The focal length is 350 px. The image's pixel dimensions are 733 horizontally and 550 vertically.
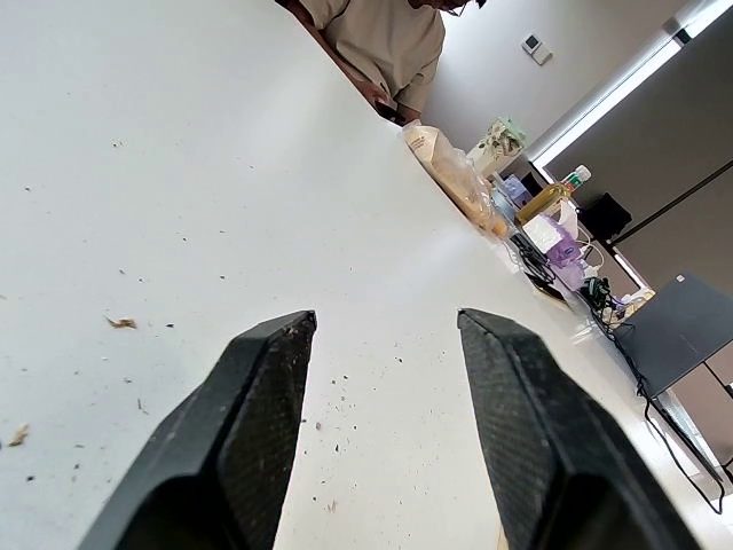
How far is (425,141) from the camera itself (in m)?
0.50

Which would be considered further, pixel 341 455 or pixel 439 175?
pixel 439 175

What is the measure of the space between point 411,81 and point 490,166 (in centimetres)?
55.5

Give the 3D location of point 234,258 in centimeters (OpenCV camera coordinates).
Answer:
(-5.7, -1.6, 13.8)

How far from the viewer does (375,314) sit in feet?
0.60

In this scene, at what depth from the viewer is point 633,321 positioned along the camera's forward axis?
0.92 meters

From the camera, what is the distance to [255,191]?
0.576ft

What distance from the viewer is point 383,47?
0.99 metres

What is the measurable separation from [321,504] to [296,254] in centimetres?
10.7

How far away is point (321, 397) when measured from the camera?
0.414 ft

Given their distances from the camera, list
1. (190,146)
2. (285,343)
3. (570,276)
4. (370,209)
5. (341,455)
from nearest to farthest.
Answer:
1. (285,343)
2. (341,455)
3. (190,146)
4. (370,209)
5. (570,276)

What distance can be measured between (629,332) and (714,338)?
0.26 m

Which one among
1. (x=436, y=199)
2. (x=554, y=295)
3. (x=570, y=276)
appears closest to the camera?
(x=436, y=199)

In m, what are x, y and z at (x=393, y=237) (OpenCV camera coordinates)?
(0.011, -0.046, 0.266)

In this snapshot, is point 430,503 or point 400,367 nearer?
point 430,503

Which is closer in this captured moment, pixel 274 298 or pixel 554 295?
pixel 274 298

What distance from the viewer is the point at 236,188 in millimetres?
166

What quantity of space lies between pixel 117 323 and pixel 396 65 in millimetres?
1183

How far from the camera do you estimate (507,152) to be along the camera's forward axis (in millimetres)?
738

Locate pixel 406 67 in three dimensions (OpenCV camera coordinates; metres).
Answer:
(0.083, -0.706, 1.066)

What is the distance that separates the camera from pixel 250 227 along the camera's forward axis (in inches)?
6.15

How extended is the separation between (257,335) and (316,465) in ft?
0.18

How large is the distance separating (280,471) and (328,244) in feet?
0.45
